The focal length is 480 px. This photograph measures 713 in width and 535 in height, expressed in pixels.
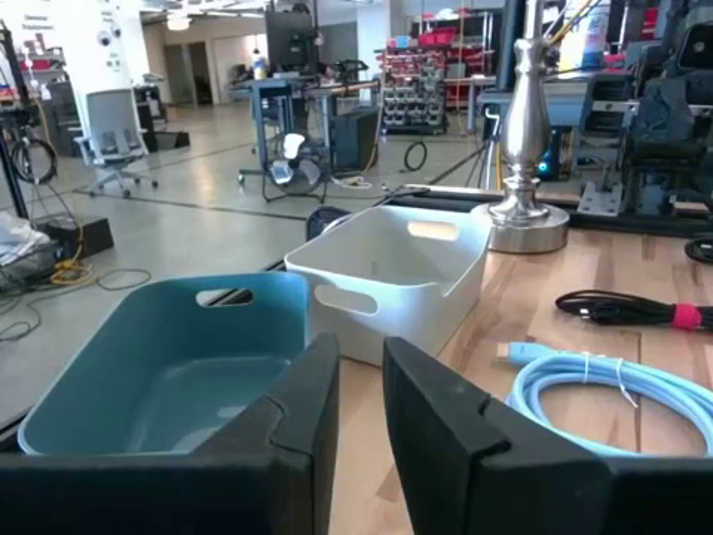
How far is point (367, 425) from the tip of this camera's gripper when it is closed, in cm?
21.2

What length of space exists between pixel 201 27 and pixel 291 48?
6.095ft

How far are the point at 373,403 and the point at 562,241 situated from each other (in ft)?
1.040

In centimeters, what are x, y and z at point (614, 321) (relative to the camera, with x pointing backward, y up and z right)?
(-37.8, -4.1, 19.3)

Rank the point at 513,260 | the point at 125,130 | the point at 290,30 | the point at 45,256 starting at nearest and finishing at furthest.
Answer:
the point at 513,260 → the point at 45,256 → the point at 290,30 → the point at 125,130

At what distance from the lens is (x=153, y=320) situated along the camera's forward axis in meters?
0.383

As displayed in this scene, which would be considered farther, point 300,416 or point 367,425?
point 367,425

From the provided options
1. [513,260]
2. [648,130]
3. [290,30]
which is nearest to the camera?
[513,260]

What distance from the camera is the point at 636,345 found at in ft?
1.151

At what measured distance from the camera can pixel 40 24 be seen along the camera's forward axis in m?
3.976

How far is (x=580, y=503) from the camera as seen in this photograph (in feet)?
0.131

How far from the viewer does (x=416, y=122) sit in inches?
182.42

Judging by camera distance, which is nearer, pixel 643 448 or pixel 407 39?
pixel 643 448

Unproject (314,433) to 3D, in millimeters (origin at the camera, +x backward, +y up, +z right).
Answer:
(-64, -22, -6)

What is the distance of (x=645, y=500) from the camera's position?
3.8 cm

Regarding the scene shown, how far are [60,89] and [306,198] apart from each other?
2.738 m

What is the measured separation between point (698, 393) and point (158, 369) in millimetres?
362

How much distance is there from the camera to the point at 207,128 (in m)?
5.134

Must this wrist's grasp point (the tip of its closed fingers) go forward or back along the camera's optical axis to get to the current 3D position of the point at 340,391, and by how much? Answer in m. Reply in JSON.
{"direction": "forward", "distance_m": 0.227}

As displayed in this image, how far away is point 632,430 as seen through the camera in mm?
285

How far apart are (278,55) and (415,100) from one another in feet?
4.831

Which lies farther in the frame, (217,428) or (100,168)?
(100,168)

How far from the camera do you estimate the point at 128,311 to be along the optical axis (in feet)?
1.159

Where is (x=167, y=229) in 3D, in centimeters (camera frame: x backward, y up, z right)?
(-321.7, 26.0, -130.8)

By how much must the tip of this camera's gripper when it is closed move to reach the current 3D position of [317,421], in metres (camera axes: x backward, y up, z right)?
(0.043, -0.001, -0.006)

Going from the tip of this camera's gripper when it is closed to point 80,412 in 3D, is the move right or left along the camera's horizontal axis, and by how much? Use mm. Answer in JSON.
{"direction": "left", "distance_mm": 163}

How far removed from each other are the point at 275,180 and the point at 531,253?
3.439 meters
